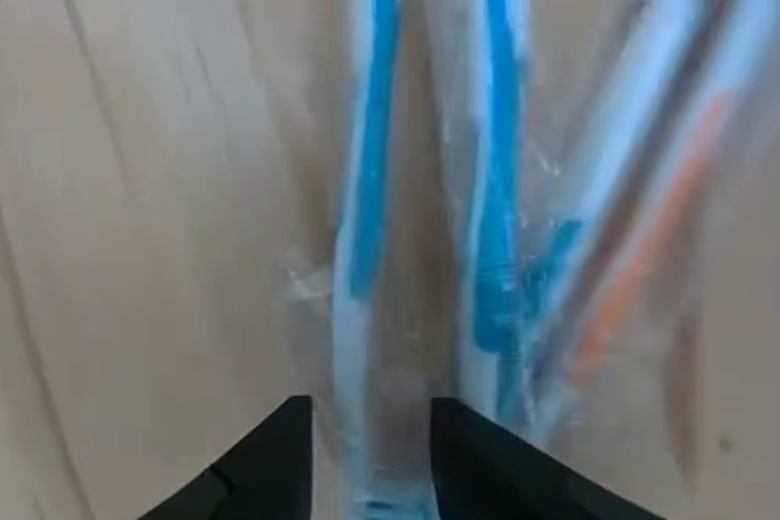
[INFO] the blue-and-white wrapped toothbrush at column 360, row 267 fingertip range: 0.03m.
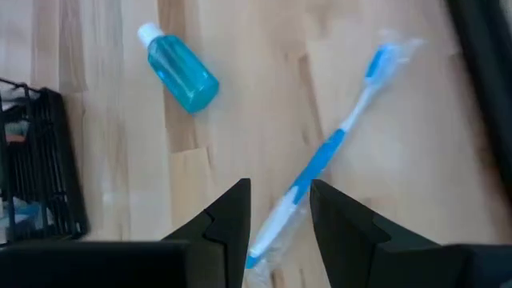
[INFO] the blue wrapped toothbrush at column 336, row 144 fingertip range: 0.08m.
